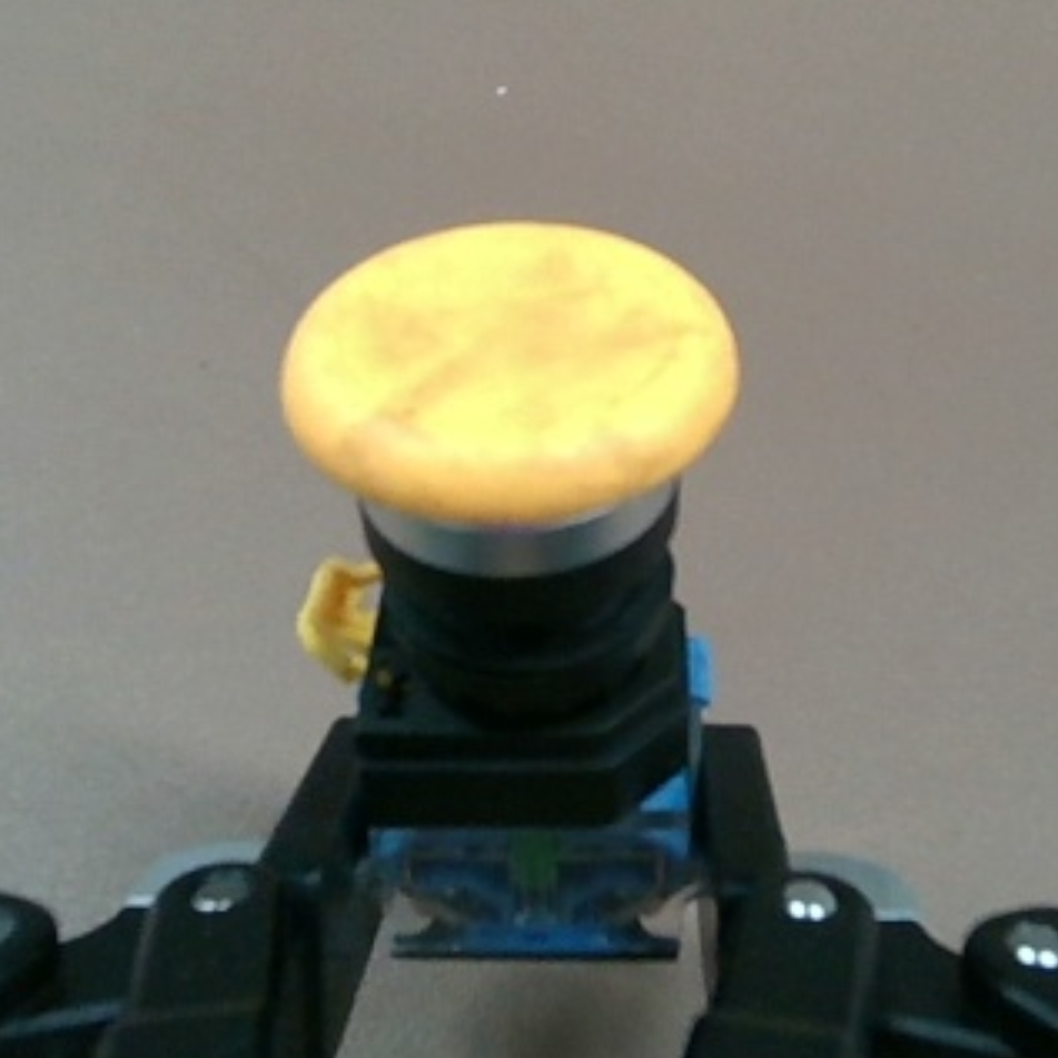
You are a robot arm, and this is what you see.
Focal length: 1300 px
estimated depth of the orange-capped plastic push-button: 10.4cm
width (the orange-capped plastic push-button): 3.7cm
